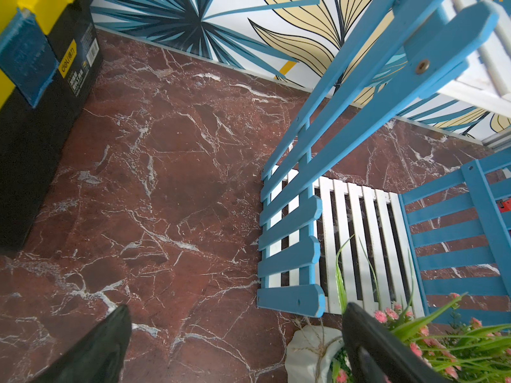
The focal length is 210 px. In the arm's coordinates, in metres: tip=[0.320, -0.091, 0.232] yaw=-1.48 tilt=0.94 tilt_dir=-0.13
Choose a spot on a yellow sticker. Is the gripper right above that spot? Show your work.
Yellow sticker: at (72, 51)
Going straight down, the gripper lands at: (188, 302)
Error right in the picture: about -0.191 m
Error up in the picture: about 0.289 m
Picture right, in the arm's axes = (cos(yaw), sin(yaw)) = (cos(-1.48), sin(-1.48)) = (0.091, -0.996)
Picture up, in the arm's axes = (-sin(yaw), cos(yaw)) = (0.996, 0.091)
Move = error right * picture right + error up * picture up = -0.191 * (0.091, -0.996) + 0.289 * (0.996, 0.091) = (0.270, 0.217) m
Target = tip + move = (0.320, -0.091) + (0.270, 0.217) = (0.590, 0.126) m
Length of the move = sqrt(0.270^2 + 0.217^2) = 0.346 m
Lined up (within 0.02 m)? 0.346 >= 0.02, so no
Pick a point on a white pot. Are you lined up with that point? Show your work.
White pot: at (304, 346)
Going straight down, the gripper lands at: (188, 302)
Error right in the picture: about 0.141 m
Error up in the picture: about -0.045 m
Picture right, in the arm's axes = (cos(yaw), sin(yaw)) = (cos(-1.48), sin(-1.48)) = (0.091, -0.996)
Picture up, in the arm's axes = (-sin(yaw), cos(yaw)) = (0.996, 0.091)
Move = error right * picture right + error up * picture up = 0.141 * (0.091, -0.996) + (-0.045) * (0.996, 0.091) = (-0.032, -0.145) m
Target = tip + move = (0.320, -0.091) + (-0.032, -0.145) = (0.288, -0.236) m
Length of the move = sqrt((-0.032)^2 + (-0.145)^2) = 0.148 m
Lined up (within 0.02 m)? 0.148 >= 0.02, so no
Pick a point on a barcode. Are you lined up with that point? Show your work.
Barcode: at (93, 51)
Going straight down, the gripper lands at: (188, 302)
Error right in the picture: about -0.186 m
Error up in the picture: about 0.341 m
Picture right, in the arm's axes = (cos(yaw), sin(yaw)) = (cos(-1.48), sin(-1.48)) = (0.091, -0.996)
Picture up, in the arm's axes = (-sin(yaw), cos(yaw)) = (0.996, 0.091)
Move = error right * picture right + error up * picture up = -0.186 * (0.091, -0.996) + 0.341 * (0.996, 0.091) = (0.323, 0.216) m
Target = tip + move = (0.320, -0.091) + (0.323, 0.216) = (0.643, 0.125) m
Length of the move = sqrt(0.323^2 + 0.216^2) = 0.389 m
Lined up (within 0.02 m)? 0.389 >= 0.02, so no
